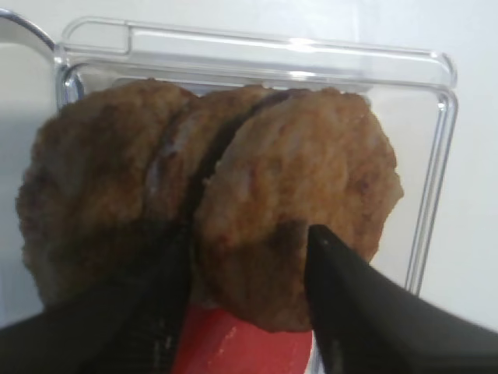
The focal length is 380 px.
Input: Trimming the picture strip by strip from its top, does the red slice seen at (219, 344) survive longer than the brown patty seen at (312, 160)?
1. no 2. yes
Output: 2.
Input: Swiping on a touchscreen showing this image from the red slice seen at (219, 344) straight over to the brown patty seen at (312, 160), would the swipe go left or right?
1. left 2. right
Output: 2.
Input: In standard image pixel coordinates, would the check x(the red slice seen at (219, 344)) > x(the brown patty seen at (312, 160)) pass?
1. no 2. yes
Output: 1.
